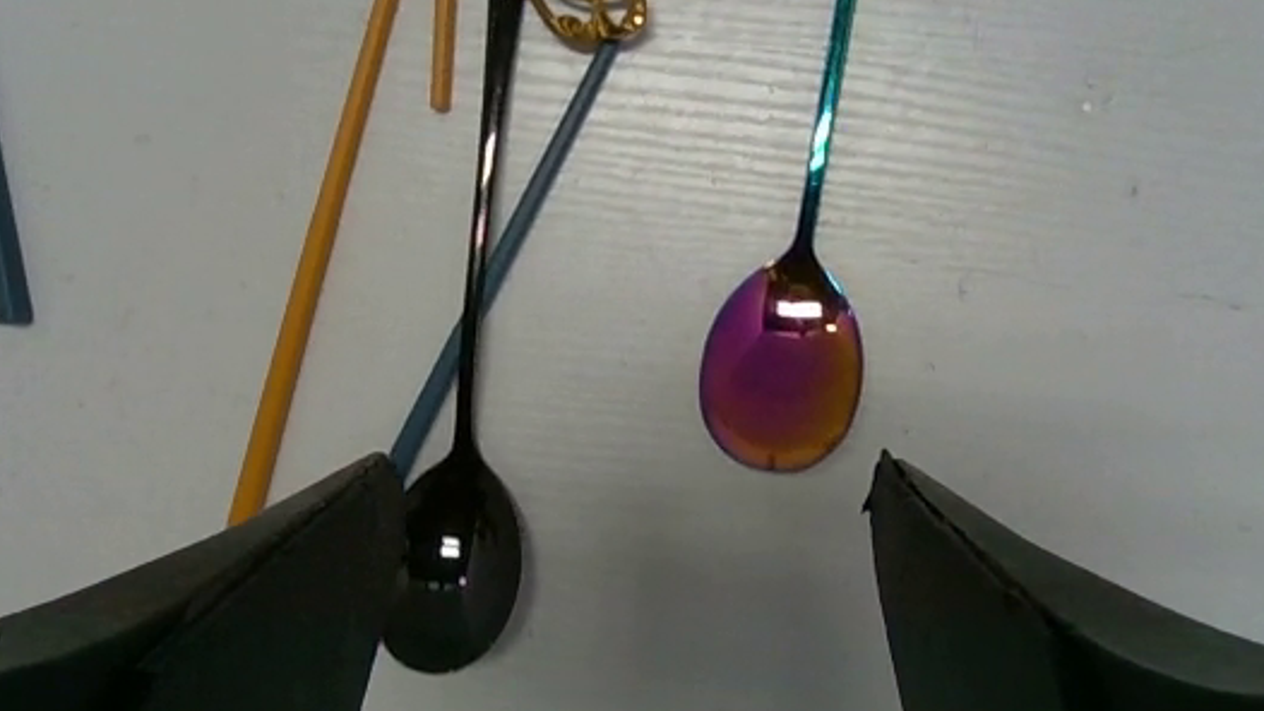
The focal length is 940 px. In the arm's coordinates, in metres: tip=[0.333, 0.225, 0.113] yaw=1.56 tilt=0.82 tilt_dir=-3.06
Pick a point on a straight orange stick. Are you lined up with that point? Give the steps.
Straight orange stick: at (287, 356)
Where the gripper would land if it went straight down: (691, 415)
Error right in the image ~ -0.108 m
Error up in the image ~ 0.015 m
Image right, in the arm's axes = (cos(yaw), sin(yaw)) = (cos(1.56), sin(1.56)) = (0.011, 1.000)
Image up, in the arm's axes = (-sin(yaw), cos(yaw)) = (-1.000, 0.011)
Move = error right * image right + error up * image up = -0.108 * (0.011, 1.000) + 0.015 * (-1.000, 0.011) = (-0.016, -0.108) m
Goal = tip + move = (0.333, 0.225) + (-0.016, -0.108) = (0.317, 0.117) m
Distance to move = sqrt((-0.016)**2 + (-0.108)**2) = 0.109 m
Lined up (within 0.02 m)? 0.109 >= 0.02, so no
